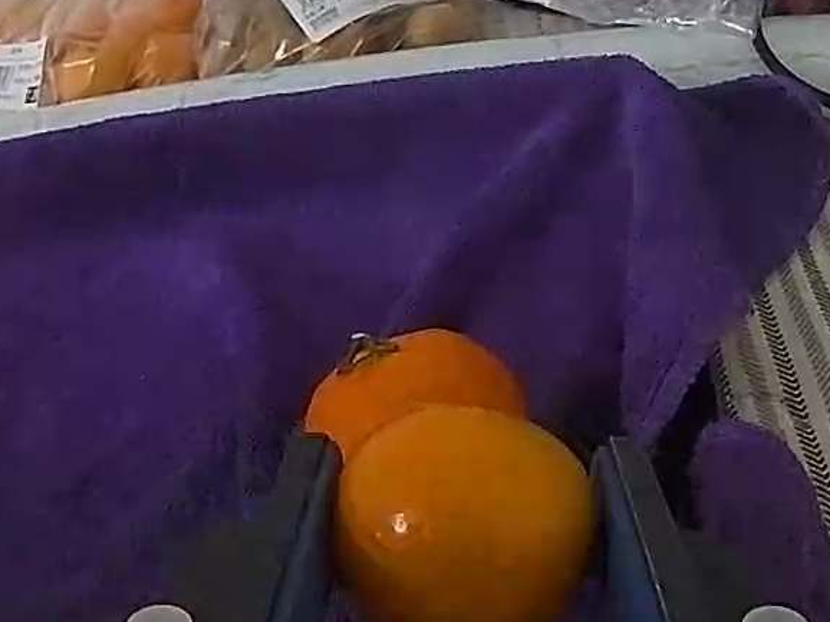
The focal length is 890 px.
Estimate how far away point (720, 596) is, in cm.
8.3
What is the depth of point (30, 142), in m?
0.267
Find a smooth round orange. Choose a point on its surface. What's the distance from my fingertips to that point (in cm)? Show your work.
Where the fingertips would meet: at (474, 478), depth ≈ 12.9 cm
Smooth round orange: at (461, 537), depth ≈ 10.0 cm
Ahead = object depth - fingertip depth = 10.0 - 12.9 = -2.9 cm
Right of the fingertips ≈ -0.2 cm
Down from the fingertips ≈ -0.1 cm
Total distance = sqrt(ahead^2 + right^2 + down^2) = sqrt((-2.9)^2 + (-0.2)^2 + (-0.1)^2) = 2.9 cm
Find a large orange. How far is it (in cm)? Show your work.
Location: (381, 382)
Opposite edges: (307, 409), (501, 361)
Size in the image = sqrt((501 - 307)^2 + (409 - 361)^2) = 200 px
Physical size ≈ 3.7 cm
Distance = focal length * physical size / size in the image = 890 * 3.7 / 200 = 16.5 cm
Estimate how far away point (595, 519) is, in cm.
10.8
